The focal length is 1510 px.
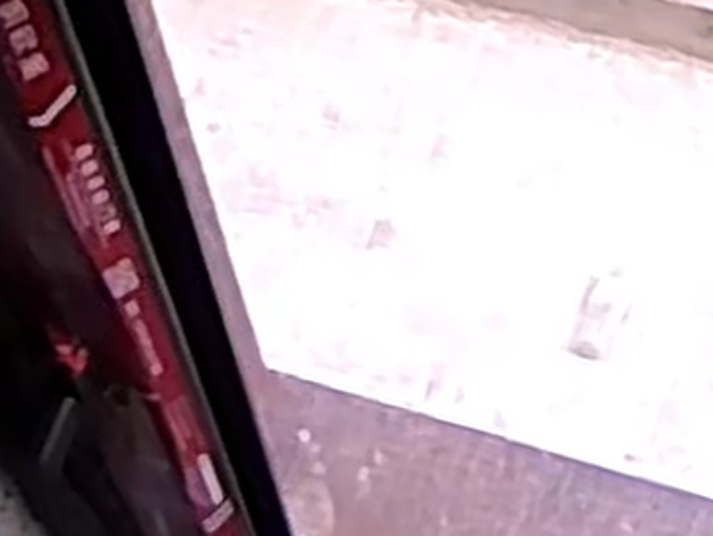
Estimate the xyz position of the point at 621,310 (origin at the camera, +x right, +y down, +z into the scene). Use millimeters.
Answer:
(511, 81, 2893)

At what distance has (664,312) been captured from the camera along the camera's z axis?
9.423 ft

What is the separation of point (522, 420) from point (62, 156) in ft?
7.192

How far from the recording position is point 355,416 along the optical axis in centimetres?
139.1

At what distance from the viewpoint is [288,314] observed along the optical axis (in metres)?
2.926

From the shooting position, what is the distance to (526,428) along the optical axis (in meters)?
2.794

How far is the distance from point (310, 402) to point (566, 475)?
244 millimetres

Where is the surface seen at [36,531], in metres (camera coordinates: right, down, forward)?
(-0.210, 0.175, 1.028)

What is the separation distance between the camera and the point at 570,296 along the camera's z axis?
292.6 centimetres

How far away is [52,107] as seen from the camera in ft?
2.132

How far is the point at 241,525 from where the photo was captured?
1.049 meters

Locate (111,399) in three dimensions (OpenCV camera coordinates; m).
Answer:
(-0.134, 0.073, 0.859)

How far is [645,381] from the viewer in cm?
280.5

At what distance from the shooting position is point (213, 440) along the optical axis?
0.941m
